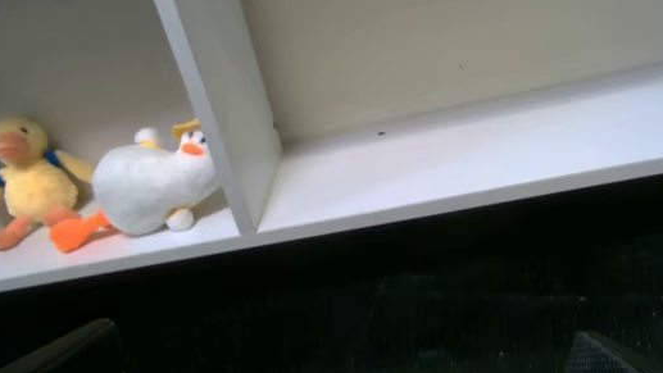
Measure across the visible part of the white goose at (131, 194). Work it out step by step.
Real size ≈ 7.5 cm
Endpoints: (122, 146), (139, 234)
Apparent size = √((139 − 122)² + (234 − 146)²) = 90 px
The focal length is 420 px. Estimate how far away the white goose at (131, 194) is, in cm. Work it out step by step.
Depth = focal length × real size ÷ apparent size = 420 × 7.5 ÷ 90 = 35.0 cm
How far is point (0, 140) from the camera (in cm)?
40.3
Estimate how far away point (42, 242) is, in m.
0.396
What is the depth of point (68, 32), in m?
0.413
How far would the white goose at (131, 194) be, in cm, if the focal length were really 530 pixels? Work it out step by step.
Depth = focal length × real size ÷ apparent size = 530 × 7.5 ÷ 90 = 44.2 cm
